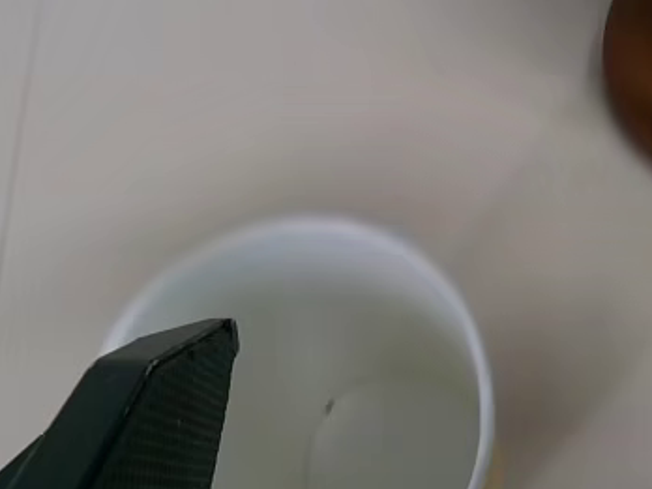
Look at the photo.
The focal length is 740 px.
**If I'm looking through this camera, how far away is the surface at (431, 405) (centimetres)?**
around 19.6 cm

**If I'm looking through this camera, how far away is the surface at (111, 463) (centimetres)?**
around 6.6 cm

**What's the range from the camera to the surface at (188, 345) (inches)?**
around 3.5 in

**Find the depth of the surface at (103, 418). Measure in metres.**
around 0.070 m

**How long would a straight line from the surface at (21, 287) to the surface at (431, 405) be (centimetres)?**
around 15.8 cm

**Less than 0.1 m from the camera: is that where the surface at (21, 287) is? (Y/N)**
N

